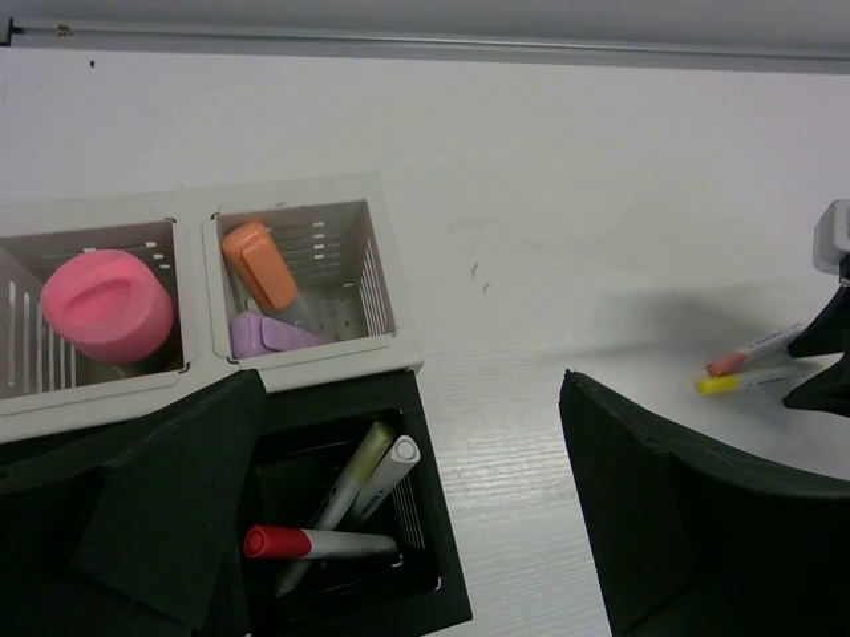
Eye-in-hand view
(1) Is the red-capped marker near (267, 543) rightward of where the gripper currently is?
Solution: No.
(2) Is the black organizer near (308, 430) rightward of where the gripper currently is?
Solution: No.
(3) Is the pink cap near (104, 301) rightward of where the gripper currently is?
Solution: No.
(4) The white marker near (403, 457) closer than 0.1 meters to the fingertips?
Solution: Yes.
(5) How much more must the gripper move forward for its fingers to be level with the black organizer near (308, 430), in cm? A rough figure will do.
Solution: 3
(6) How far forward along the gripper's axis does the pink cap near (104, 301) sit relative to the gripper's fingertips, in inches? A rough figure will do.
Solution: 2
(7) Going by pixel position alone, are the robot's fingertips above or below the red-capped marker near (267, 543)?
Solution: Above.
